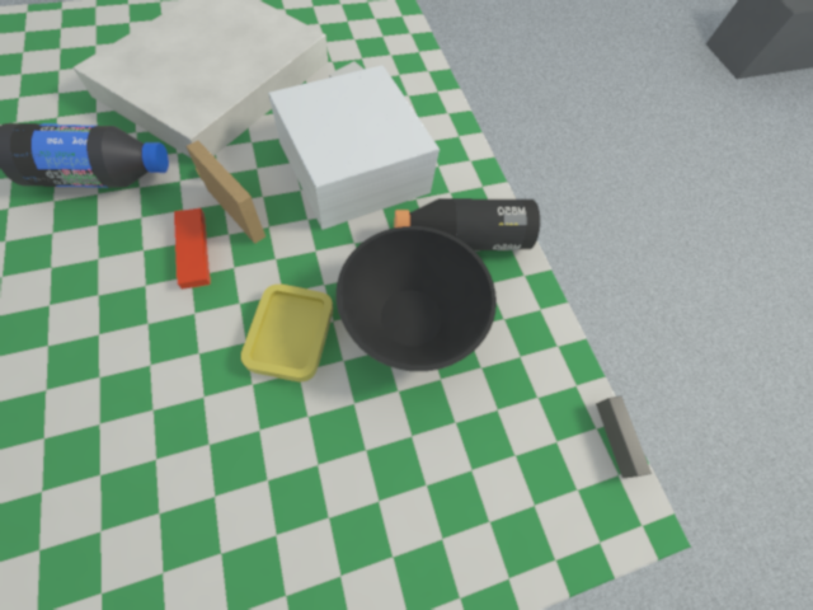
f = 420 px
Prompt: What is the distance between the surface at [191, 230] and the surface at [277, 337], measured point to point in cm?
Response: ~15.0 centimeters

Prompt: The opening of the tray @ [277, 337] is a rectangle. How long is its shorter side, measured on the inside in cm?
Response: ~5.3 centimeters

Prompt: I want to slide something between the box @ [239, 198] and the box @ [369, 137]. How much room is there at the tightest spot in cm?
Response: ~5.8 centimeters

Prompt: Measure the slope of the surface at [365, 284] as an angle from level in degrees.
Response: ~52 degrees

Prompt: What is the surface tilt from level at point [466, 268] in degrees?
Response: ~66 degrees

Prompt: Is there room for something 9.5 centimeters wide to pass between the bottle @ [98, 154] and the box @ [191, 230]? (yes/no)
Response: No

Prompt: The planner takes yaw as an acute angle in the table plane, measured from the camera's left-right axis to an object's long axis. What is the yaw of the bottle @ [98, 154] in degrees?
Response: ~3 degrees

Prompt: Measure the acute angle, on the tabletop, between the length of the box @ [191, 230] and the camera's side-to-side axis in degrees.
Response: ~75 degrees

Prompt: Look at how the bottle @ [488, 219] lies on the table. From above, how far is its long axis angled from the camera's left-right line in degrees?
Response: ~4 degrees

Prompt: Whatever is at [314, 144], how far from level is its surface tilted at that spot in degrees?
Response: ~0 degrees

